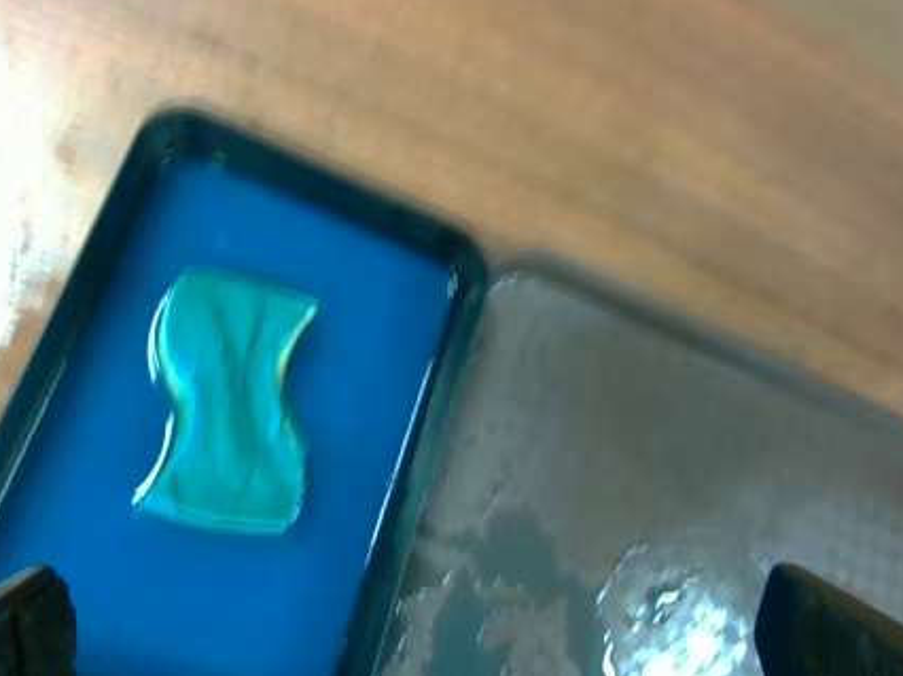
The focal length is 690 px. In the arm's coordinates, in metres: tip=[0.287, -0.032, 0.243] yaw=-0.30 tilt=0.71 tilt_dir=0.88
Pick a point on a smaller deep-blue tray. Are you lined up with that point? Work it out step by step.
Smaller deep-blue tray: at (229, 621)
Going straight down, the gripper lands at: (255, 523)
Gap right in the picture ≈ -0.008 m
Gap up in the picture ≈ -0.046 m
Picture right, in the arm's axes = (cos(yaw), sin(yaw)) = (cos(-0.30), sin(-0.30)) = (0.955, -0.296)
Picture up, in the arm's axes = (-sin(yaw), cos(yaw)) = (0.296, 0.955)
Move = gap right × picture right + gap up × picture up = -0.008 × (0.955, -0.296) + (-0.046) × (0.296, 0.955) = (-0.021, -0.042) m
New position = tip + move = (0.287, -0.032) + (-0.021, -0.042) = (0.266, -0.074) m
Length of the move = √((-0.021)² + (-0.042)²) = 0.047 m
Lined up (within 0.02 m)? 0.047 ≥ 0.02, so no
